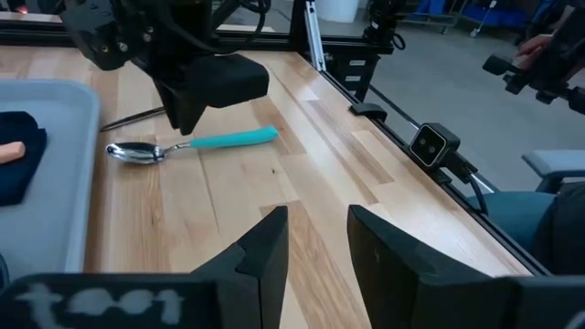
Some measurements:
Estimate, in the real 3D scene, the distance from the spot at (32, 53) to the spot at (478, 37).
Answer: 6.509 m
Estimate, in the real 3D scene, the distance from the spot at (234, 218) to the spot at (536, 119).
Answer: 3.628 m
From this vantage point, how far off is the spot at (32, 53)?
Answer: 0.474 m
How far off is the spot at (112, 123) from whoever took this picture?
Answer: 0.363 m
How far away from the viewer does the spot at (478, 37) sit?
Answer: 5.320 m
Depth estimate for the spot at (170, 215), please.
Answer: 0.273 m
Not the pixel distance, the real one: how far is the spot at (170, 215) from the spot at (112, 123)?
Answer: 0.172 m
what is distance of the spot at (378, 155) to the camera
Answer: 0.407 m
